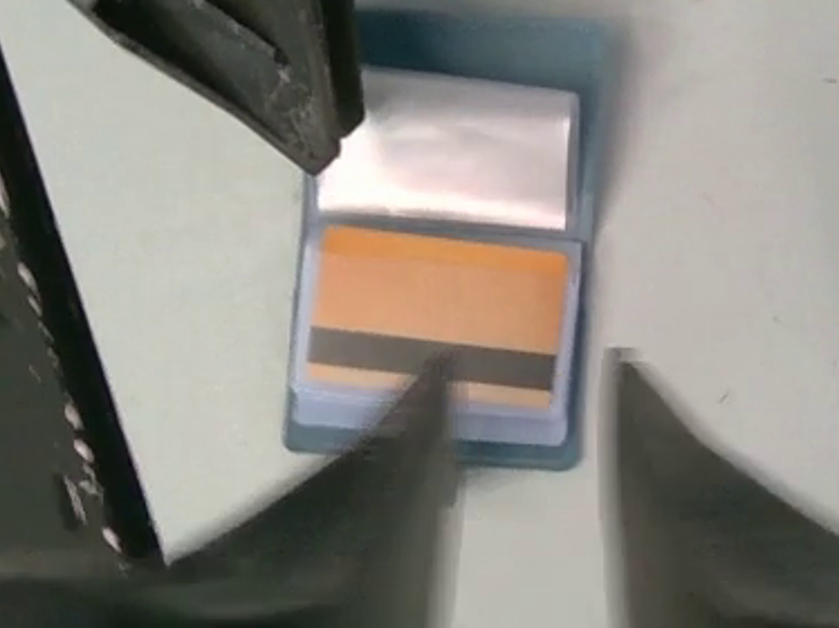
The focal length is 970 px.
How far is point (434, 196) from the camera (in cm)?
34.2
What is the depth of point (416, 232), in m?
0.343
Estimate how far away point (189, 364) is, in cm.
35.0
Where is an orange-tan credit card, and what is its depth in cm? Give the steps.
Pixel: (422, 297)
Endpoints: (313, 303), (565, 331)
Size in the image = √((565 - 313)² + (331 - 303)²) = 254 px
Physical size ≈ 8.8 cm
Depth = focal length × physical size / size in the image = 970 × 8.8 / 254 = 33.6 cm
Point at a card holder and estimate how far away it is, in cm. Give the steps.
Pixel: (449, 214)
Endpoints: (304, 225), (588, 247)
Size in the image = √((588 - 304)² + (247 - 225)²) = 285 px
Physical size ≈ 10.0 cm
Depth = focal length × physical size / size in the image = 970 × 10.0 / 285 = 34.0 cm
